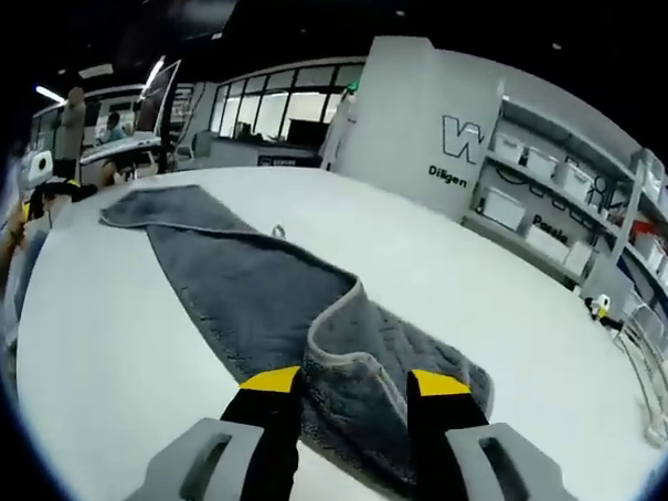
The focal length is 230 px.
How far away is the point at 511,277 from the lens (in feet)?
1.560

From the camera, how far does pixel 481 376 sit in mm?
173

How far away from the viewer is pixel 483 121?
1.847 m

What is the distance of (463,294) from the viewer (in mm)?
340

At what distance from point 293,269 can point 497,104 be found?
82.55 inches

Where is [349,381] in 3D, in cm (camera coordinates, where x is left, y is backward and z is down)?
(-1.0, -14.8, 9.3)

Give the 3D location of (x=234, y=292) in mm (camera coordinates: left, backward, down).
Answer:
(96, -208, 40)

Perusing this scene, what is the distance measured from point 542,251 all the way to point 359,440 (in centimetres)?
224.5

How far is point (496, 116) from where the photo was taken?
138.0 cm

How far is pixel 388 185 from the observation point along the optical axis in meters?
2.631

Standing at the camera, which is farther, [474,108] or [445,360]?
[474,108]

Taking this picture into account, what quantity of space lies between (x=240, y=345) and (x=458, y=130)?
107.65 inches

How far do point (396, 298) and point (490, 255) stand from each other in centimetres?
50.2

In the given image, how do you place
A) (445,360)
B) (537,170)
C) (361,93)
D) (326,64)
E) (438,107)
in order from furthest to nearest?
(326,64) → (361,93) → (438,107) → (537,170) → (445,360)

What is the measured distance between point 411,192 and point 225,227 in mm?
2524

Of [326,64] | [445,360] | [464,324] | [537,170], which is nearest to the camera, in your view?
[445,360]

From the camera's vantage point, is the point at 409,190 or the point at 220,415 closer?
the point at 220,415

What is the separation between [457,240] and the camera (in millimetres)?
634

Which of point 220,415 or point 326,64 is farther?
point 326,64

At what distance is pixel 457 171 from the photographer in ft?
7.118

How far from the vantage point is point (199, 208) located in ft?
1.251

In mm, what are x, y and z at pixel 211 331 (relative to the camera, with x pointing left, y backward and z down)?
(104, -168, 66)

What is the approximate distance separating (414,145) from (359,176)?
0.767 m
